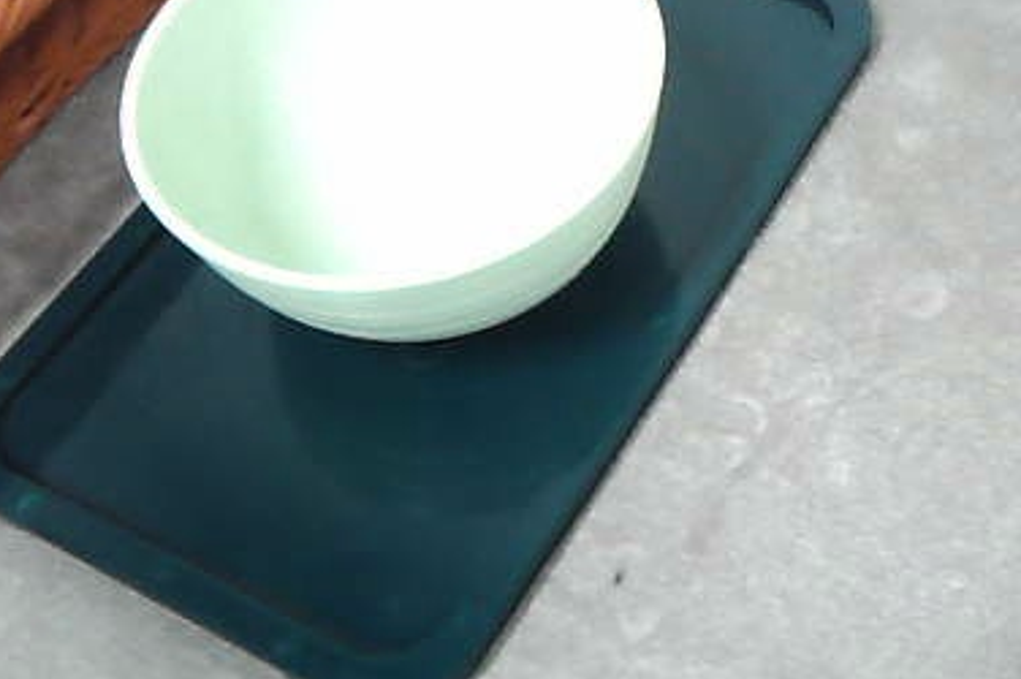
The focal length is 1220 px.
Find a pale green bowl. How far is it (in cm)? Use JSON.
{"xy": [386, 109], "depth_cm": 35.4}
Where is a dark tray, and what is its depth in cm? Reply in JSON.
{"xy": [351, 503], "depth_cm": 31.5}
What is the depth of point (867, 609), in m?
0.30
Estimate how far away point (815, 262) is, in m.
0.34
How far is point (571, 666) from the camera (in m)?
0.30
